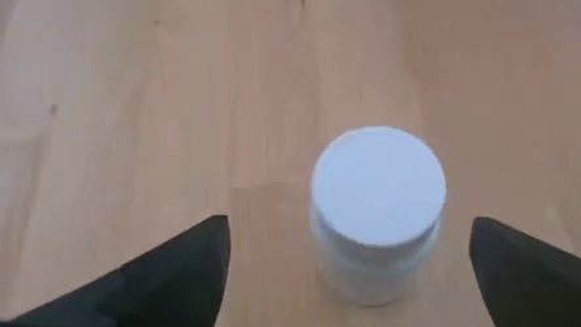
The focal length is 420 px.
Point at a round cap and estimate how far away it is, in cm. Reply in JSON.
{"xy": [379, 185], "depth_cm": 11.2}
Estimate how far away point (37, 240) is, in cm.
18.9
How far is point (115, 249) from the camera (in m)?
0.184
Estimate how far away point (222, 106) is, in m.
0.216
